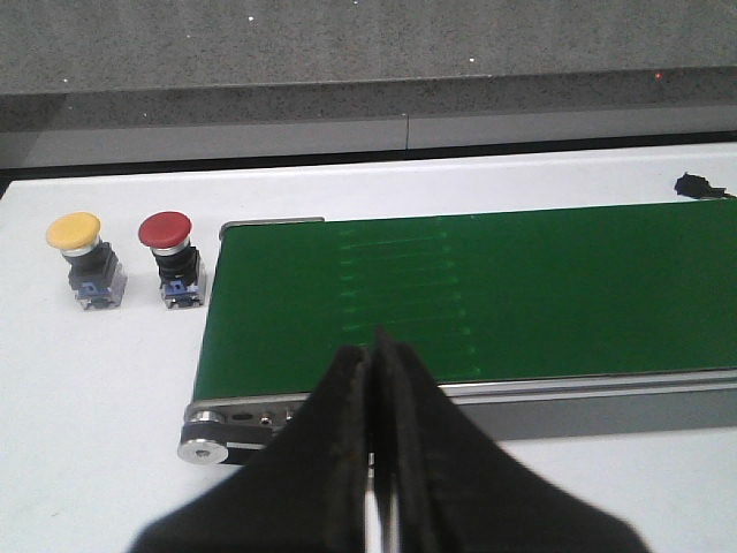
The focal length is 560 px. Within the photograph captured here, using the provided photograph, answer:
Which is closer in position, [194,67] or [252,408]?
[252,408]

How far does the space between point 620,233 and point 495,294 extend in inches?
4.56

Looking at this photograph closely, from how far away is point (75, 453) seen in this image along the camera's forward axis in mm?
376

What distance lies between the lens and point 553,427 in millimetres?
377

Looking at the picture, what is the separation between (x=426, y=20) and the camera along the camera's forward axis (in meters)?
0.630

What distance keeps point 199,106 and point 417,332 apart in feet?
1.082

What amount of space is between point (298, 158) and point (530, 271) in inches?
11.88

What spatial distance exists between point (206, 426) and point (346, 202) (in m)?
0.292

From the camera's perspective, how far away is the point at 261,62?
1.846 feet

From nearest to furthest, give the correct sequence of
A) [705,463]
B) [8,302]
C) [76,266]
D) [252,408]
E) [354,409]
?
1. [354,409]
2. [252,408]
3. [705,463]
4. [76,266]
5. [8,302]

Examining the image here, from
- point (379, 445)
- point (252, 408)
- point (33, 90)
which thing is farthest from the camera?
point (33, 90)

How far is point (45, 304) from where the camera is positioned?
0.470m

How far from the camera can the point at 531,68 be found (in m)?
0.545

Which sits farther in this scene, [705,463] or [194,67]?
[194,67]

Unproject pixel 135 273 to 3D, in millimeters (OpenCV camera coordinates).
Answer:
(-204, 20, 494)

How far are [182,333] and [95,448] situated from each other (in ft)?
0.333

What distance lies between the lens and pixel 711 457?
1.207 ft

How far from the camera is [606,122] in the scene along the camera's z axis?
23.42 inches

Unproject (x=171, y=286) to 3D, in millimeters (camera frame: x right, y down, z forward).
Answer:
(-157, 28, 447)

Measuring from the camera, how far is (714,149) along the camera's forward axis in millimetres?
611

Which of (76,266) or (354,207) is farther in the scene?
(354,207)

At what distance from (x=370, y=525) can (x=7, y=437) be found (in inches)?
10.77

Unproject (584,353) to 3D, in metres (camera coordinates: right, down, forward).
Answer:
(0.131, 0.062, 0.346)
